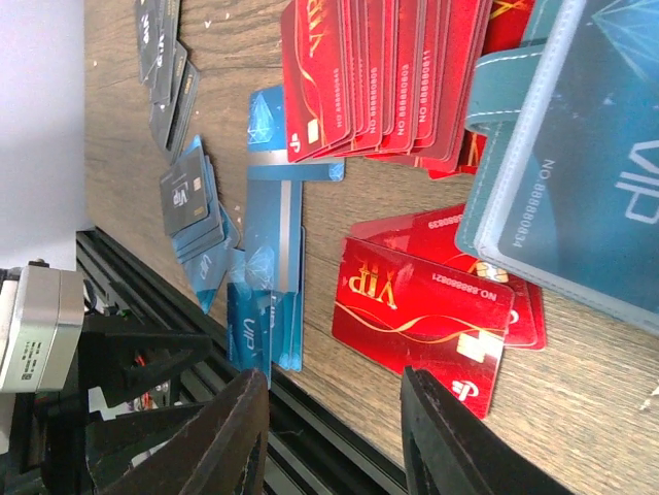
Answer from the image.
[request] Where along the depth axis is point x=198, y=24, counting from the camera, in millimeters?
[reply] About 299 mm.
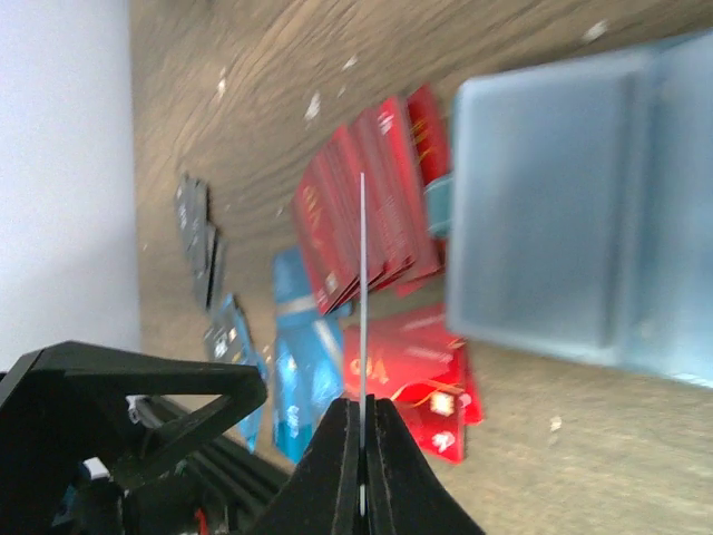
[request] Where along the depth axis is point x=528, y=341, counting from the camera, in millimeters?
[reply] About 155 mm.
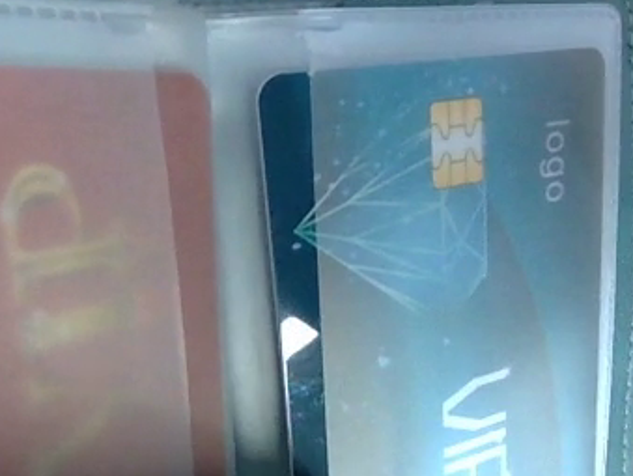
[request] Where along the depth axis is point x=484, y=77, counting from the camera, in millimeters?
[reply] About 92 mm.
